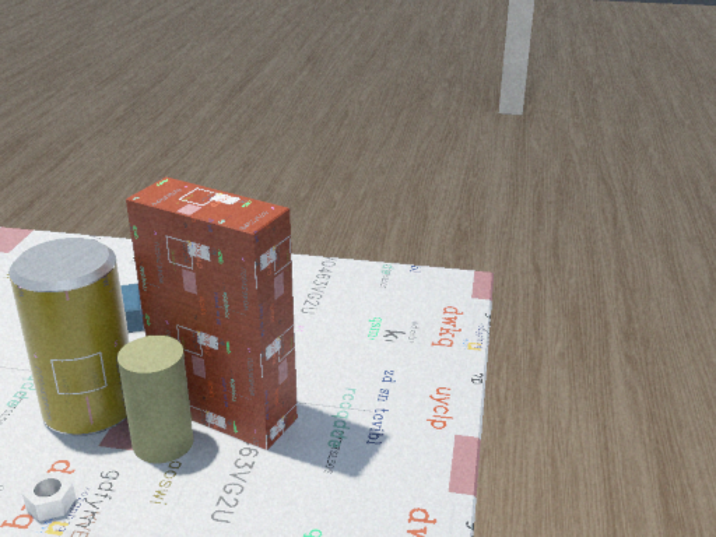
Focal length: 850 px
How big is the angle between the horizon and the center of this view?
around 30°
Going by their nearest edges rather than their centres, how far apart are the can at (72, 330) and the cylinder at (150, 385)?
around 15 millimeters
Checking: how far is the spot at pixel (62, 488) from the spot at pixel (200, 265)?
around 160 millimeters
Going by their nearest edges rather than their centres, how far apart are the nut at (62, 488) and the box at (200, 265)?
around 90 millimeters
